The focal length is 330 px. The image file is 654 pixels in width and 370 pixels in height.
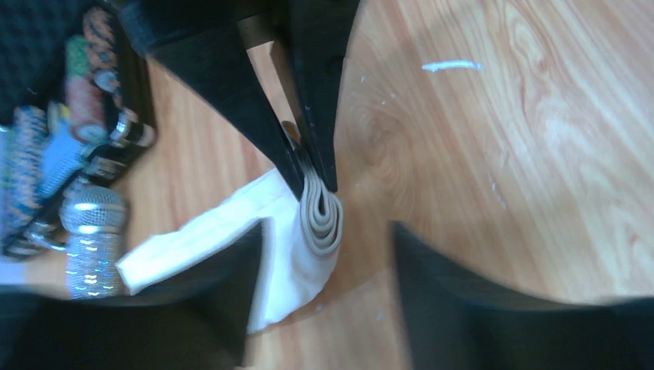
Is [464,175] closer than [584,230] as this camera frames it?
No

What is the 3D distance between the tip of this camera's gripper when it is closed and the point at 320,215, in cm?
0.8

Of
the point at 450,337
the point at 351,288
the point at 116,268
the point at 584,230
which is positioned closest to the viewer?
the point at 450,337

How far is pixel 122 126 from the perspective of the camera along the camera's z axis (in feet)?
1.003

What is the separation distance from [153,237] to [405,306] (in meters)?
0.249

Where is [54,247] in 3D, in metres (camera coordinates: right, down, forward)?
(-0.325, 0.069, 0.384)

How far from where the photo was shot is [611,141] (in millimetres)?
142

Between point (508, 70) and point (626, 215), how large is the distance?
0.085 metres

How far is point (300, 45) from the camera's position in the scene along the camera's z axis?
0.098 meters

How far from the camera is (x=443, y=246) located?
17.1 cm

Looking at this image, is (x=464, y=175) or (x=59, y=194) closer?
(x=464, y=175)

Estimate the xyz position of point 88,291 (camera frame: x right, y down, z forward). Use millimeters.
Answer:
(-222, 94, 299)

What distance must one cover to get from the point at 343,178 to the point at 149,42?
0.150m

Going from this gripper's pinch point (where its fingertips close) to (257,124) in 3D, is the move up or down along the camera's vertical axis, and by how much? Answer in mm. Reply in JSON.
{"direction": "up", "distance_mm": 40}

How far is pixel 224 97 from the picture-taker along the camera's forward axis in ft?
0.330

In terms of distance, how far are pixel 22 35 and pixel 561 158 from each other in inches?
23.73

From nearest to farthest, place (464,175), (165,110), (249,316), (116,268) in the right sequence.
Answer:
(249,316) → (464,175) → (116,268) → (165,110)

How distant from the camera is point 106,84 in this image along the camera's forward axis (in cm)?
35.1

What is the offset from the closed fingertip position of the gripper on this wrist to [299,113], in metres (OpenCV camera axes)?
(-0.012, -0.047, -0.017)

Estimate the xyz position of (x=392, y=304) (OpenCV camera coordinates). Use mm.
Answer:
(32, 63, 180)

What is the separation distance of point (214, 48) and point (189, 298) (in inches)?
2.30

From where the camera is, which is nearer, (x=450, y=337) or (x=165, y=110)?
(x=450, y=337)

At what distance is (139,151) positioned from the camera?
33.6 centimetres

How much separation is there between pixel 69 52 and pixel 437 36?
427 millimetres

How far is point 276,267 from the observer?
216 millimetres

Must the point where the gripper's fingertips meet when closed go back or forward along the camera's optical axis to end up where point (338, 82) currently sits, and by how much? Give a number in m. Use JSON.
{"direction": "back", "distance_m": 0.032}

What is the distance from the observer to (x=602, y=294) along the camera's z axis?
0.134 m
